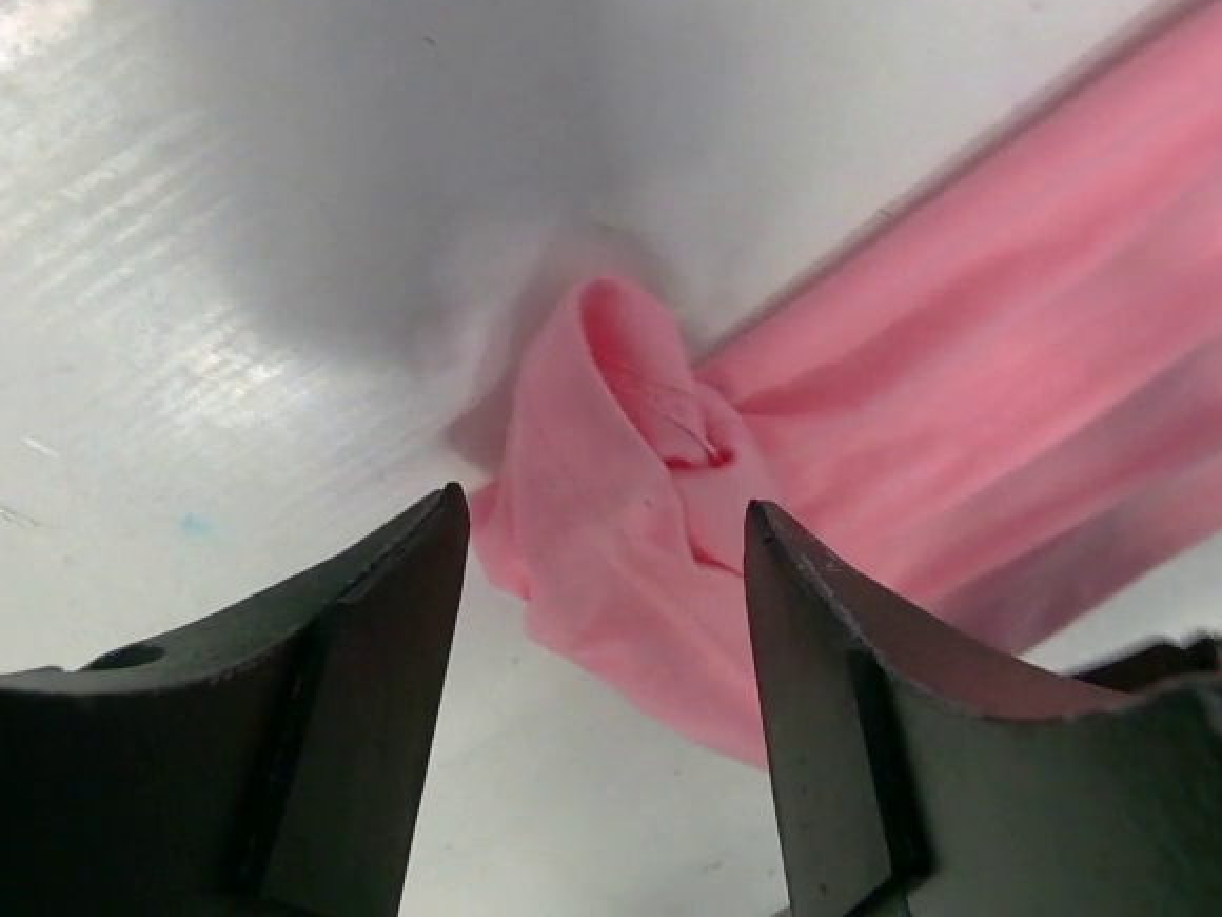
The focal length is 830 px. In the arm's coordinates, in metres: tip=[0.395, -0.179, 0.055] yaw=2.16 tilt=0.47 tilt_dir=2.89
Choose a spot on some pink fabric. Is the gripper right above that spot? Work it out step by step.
Pink fabric: pixel (1054, 378)
Where the gripper would land: (575, 457)
Offset right in the image ≈ 0.134 m
Offset up in the image ≈ -0.014 m (as if seen from straight overhead; perspective puts the point's pixel above the landing spot)
Image right, in the arm's axes = (cos(yaw), sin(yaw)) = (cos(2.16), sin(2.16)) = (-0.556, 0.831)
Image up, in the arm's axes = (-sin(yaw), cos(yaw)) = (-0.831, -0.556)
Move = offset right × image right + offset up × image up = 0.134 × (-0.556, 0.831) + (-0.014) × (-0.831, -0.556) = (-0.063, 0.119) m
Target = tip + move = (0.395, -0.179) + (-0.063, 0.119) = (0.332, -0.060) m
Distance to move = √((-0.063)² + 0.119²) = 0.135 m
Lined up (within 0.02 m)? 0.135 ≥ 0.02, so no
